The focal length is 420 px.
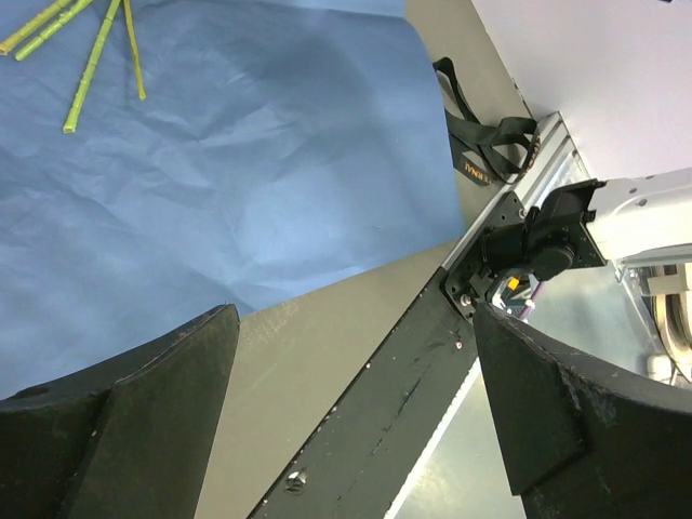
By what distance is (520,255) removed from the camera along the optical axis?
47.3 cm

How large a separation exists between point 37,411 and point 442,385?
1.476ft

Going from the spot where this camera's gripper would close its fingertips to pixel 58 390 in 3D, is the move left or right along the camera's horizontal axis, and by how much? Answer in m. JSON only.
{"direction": "left", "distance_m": 0.053}

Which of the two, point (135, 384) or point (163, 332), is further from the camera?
point (163, 332)

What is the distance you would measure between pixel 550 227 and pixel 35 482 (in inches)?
17.14

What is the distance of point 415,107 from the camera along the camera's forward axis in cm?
47.0

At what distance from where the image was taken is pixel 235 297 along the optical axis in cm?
34.5

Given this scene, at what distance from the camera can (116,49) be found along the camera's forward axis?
0.313 metres

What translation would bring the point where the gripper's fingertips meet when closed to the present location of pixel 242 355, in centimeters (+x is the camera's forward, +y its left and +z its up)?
(19.7, 9.0, -5.9)

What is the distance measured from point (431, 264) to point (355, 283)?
111 millimetres

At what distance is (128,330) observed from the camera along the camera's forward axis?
0.295m

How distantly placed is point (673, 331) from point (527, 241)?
552 mm

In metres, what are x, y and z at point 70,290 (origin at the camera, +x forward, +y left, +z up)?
(0.280, 0.188, -0.020)

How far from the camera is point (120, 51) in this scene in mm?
314

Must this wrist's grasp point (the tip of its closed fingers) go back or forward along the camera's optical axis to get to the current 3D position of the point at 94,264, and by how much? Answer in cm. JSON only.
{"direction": "forward", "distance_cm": 14.0}

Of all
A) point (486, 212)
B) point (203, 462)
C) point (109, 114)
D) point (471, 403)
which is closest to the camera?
point (203, 462)

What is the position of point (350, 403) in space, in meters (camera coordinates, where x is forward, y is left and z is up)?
(0.399, 0.001, -0.136)

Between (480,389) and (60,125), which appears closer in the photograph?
(60,125)

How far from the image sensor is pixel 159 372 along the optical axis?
0.092 metres

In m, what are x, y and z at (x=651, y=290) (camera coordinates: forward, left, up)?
(0.772, -0.554, -0.056)

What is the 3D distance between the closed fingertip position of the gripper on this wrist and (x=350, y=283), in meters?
0.267

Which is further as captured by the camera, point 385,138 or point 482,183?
point 482,183

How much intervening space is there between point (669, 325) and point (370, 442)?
69.3 cm

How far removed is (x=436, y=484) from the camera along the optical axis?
1.471 feet

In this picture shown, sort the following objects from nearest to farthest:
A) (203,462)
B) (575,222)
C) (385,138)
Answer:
(203,462) < (575,222) < (385,138)

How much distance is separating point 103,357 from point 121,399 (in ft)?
0.811

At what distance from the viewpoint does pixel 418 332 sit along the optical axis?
1.503 feet
